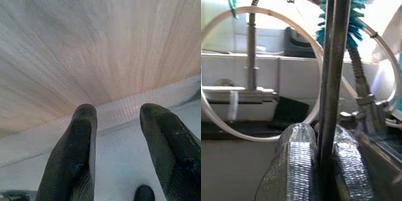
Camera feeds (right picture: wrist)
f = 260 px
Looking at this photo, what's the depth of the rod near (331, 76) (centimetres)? 6.2 cm
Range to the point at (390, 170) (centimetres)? 37.5 cm
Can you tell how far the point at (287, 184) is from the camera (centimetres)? 6.0 cm
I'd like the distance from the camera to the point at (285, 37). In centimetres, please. 53.1 cm
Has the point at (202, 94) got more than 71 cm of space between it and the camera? no
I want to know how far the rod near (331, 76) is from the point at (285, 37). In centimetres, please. 48.6 cm
